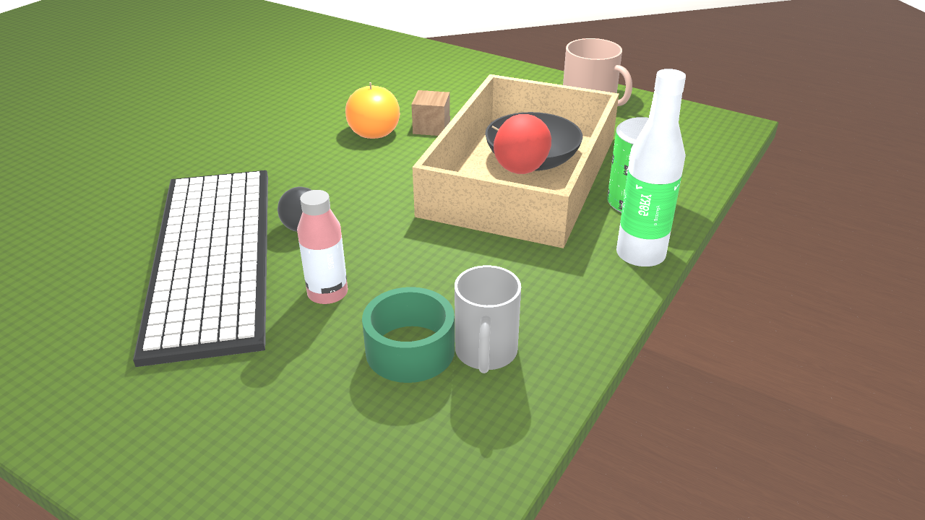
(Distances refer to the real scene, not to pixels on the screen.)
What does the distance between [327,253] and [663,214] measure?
381 mm

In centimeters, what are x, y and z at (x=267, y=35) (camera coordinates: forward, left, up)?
(152.6, 38.3, 44.0)

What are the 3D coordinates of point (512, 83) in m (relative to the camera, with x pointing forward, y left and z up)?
(1.182, -0.076, 0.268)

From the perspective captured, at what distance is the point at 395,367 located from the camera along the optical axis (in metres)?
0.77

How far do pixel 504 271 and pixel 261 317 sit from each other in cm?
26.9

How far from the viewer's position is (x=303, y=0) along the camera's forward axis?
143.88 inches

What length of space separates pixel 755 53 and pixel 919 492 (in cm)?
255.3

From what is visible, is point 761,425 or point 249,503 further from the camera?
point 761,425

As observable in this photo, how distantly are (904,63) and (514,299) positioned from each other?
3673mm

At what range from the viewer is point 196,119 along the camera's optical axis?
4.069 ft

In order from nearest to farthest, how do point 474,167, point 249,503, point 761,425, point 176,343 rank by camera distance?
point 249,503 → point 176,343 → point 474,167 → point 761,425

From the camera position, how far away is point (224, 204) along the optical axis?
39.78 inches

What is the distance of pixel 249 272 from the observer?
89.6cm

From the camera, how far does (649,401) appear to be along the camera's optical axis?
1.97m

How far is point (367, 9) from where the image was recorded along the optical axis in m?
3.76

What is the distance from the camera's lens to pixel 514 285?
30.95 inches

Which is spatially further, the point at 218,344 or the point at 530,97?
the point at 530,97
